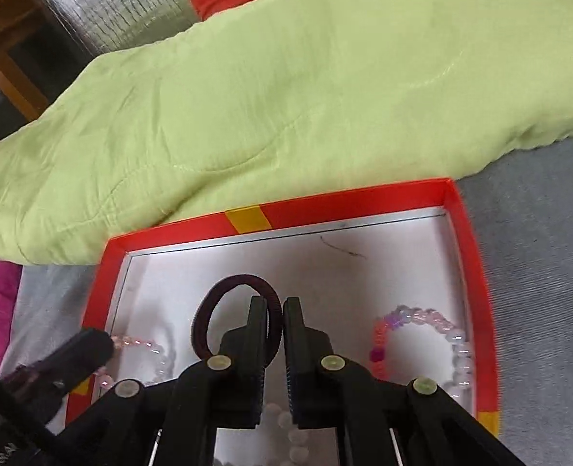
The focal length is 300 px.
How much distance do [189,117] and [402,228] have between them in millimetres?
158

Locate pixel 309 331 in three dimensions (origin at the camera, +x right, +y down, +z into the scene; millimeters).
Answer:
(9, 35, 102)

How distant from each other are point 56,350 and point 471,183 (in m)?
0.262

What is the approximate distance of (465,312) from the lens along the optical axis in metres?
0.122

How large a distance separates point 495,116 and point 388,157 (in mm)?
74

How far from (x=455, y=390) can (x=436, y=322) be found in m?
0.036

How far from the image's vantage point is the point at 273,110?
18.8 centimetres

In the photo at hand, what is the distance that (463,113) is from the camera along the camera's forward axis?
14.1 cm

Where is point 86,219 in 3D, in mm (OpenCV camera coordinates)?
(-170, -11, 212)

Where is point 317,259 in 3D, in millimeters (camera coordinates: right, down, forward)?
(18, 16, 174)

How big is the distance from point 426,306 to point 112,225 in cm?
23.3

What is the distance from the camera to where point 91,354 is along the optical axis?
120 mm

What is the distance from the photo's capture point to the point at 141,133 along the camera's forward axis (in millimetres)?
199

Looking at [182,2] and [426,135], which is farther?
[182,2]

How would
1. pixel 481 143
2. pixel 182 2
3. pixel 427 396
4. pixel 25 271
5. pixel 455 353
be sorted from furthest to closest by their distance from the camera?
1. pixel 182 2
2. pixel 25 271
3. pixel 481 143
4. pixel 455 353
5. pixel 427 396

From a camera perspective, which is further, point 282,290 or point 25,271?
point 25,271

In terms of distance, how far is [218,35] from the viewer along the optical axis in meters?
0.209

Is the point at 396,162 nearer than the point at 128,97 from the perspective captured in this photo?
Yes

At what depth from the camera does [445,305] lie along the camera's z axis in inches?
5.13

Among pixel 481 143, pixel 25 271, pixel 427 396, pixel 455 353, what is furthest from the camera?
pixel 25 271

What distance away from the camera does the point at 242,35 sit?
196mm

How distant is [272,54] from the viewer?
18.9 centimetres

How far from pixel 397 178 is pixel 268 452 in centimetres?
16.5
